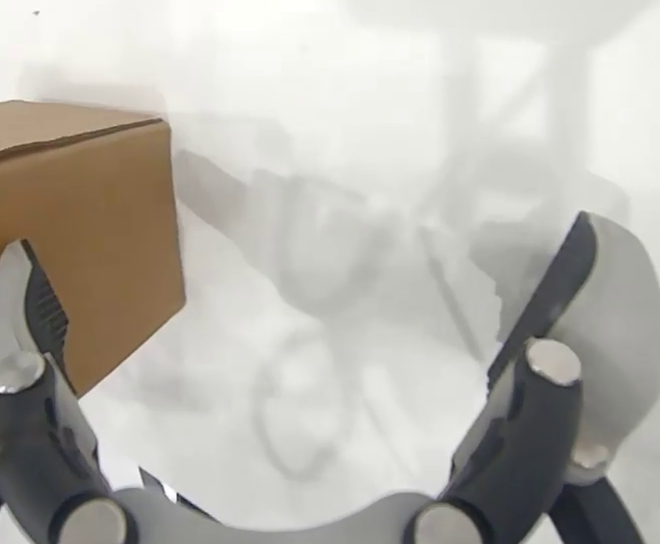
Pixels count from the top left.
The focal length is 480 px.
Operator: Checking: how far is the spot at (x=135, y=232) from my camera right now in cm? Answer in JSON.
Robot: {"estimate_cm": 14.9}
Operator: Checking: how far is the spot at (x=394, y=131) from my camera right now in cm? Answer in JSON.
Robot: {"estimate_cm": 12.7}
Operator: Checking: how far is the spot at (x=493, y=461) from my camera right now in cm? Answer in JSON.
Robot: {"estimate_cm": 6.9}
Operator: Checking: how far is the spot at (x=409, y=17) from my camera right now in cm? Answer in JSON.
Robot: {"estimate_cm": 11.4}
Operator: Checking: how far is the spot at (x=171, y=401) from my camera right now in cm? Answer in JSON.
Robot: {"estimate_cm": 22.1}
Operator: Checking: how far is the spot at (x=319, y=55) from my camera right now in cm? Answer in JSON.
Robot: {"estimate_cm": 12.6}
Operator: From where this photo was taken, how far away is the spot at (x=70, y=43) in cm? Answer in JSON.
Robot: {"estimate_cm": 15.6}
